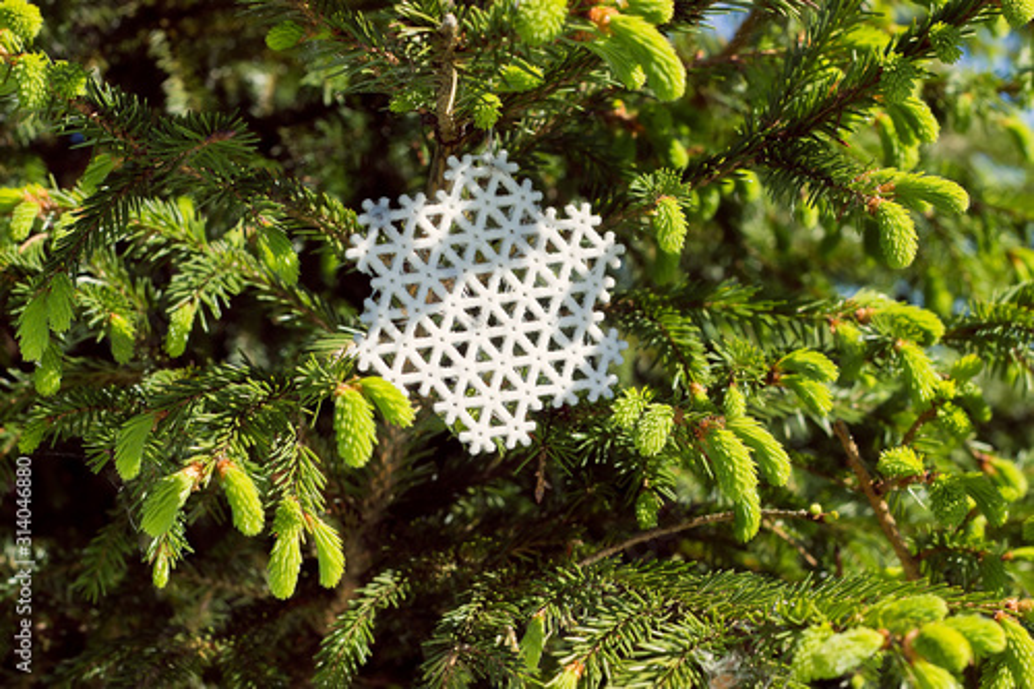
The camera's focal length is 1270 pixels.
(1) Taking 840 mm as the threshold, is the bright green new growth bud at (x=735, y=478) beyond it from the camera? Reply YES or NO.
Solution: NO
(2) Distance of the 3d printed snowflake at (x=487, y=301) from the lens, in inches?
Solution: 16.9 in
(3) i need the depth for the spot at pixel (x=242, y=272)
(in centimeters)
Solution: 47.3 cm
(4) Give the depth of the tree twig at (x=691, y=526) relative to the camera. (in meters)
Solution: 0.482 m
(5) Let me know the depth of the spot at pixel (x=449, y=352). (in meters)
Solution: 0.422 m
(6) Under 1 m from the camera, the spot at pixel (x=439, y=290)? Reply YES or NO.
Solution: YES
